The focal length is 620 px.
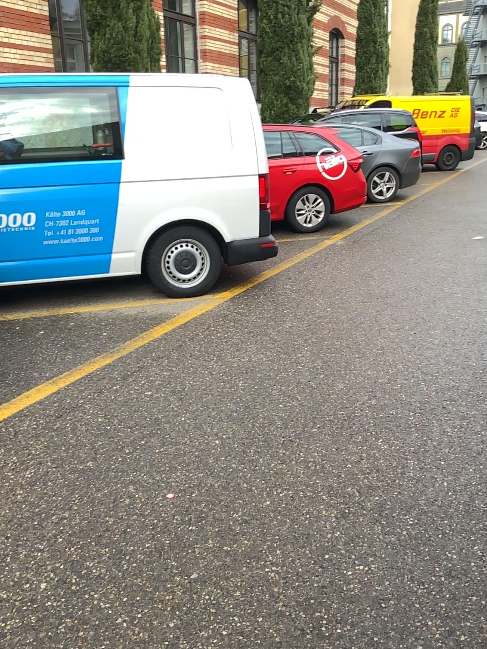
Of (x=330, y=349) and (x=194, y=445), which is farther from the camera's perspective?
(x=330, y=349)

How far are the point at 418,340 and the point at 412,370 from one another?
51 cm

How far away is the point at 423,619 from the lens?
77.9 inches

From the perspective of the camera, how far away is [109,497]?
8.64ft

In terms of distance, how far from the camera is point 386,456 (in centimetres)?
292

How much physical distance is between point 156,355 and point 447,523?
2.33 m

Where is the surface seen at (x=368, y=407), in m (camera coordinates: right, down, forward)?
(0.69, 0.46, 3.42)

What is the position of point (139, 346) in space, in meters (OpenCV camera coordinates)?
(-0.74, 0.16, 4.37)

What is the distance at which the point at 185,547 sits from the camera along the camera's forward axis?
2.31 meters

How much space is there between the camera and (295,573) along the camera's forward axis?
2.18 meters

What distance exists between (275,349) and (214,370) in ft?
1.75

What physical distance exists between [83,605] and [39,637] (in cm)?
16

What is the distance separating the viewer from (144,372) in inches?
154

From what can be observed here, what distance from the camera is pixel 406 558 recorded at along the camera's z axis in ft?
7.38

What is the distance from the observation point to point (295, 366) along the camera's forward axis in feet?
13.1

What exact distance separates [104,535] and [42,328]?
8.76 ft

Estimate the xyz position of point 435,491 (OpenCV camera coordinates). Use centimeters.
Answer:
(82, 71, 264)

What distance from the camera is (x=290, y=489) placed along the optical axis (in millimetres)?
2680

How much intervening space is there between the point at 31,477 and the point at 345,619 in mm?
1542
